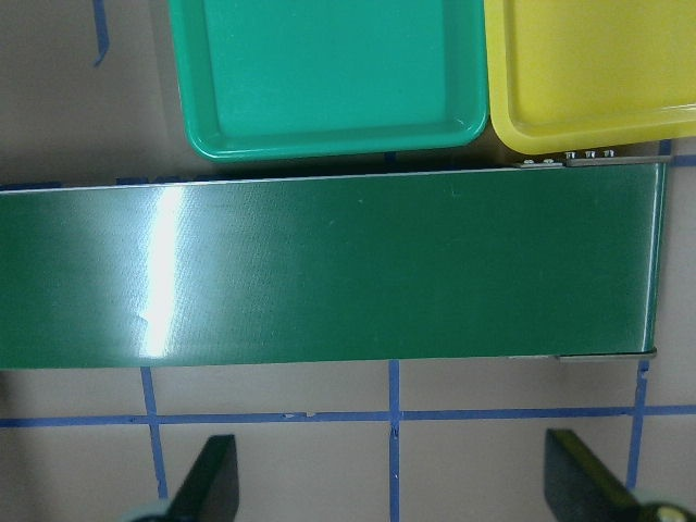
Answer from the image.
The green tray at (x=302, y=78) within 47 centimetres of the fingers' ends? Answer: Yes.
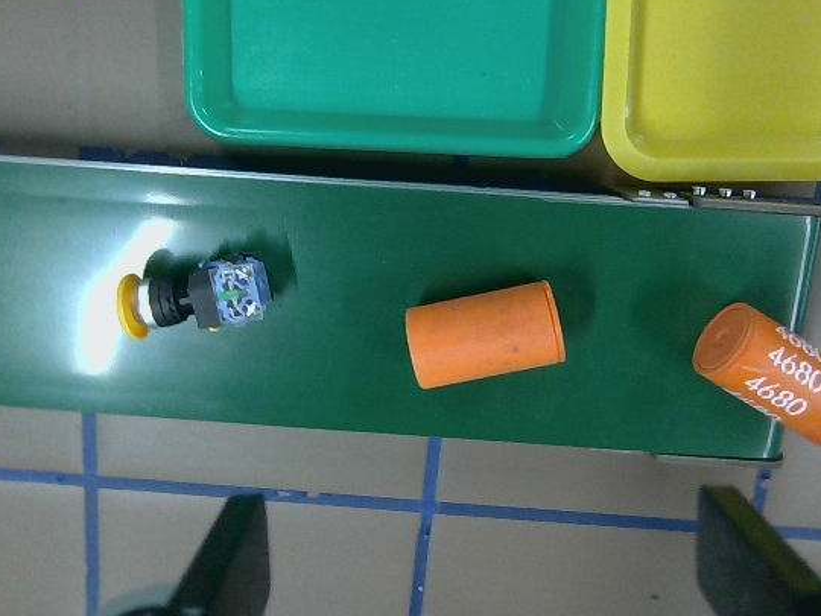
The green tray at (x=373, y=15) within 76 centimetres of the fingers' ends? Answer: Yes.
